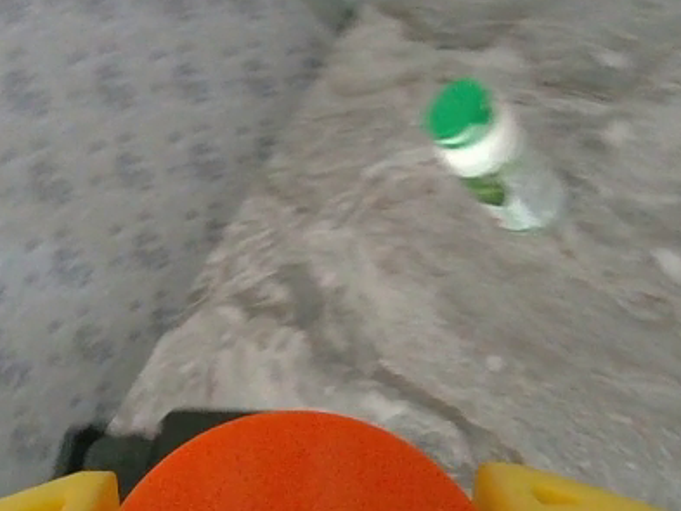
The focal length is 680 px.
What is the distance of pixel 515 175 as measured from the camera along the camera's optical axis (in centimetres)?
41.0

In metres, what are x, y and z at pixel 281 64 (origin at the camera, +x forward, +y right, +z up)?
(0.788, -0.070, 0.223)

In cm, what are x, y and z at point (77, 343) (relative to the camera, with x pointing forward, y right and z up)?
(68.0, -27.2, -9.1)

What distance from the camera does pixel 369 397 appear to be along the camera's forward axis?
0.47 meters

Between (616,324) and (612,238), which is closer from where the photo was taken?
(616,324)

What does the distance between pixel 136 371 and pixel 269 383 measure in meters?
0.26

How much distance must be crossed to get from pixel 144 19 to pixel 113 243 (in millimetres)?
231

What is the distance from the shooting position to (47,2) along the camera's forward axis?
0.61 meters

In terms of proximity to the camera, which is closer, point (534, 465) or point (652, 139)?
point (534, 465)

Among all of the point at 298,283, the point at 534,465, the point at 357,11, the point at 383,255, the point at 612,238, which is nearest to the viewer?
the point at 534,465

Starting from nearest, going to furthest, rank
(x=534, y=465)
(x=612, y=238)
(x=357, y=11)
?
1. (x=534, y=465)
2. (x=612, y=238)
3. (x=357, y=11)

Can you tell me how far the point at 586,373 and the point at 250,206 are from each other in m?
0.40

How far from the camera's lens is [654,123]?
439mm

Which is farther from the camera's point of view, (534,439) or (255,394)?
(255,394)

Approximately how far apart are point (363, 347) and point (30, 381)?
36.8cm

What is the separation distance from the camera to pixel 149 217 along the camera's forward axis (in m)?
0.71

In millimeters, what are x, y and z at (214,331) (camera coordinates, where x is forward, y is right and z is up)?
(620, -117, -70)

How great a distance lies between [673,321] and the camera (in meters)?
0.37

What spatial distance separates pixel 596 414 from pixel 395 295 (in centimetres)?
17.3

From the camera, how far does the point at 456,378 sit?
1.419 feet

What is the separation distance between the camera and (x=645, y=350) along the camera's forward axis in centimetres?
36.9

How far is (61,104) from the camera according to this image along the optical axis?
0.63 m

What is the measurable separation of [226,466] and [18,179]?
61.9 cm
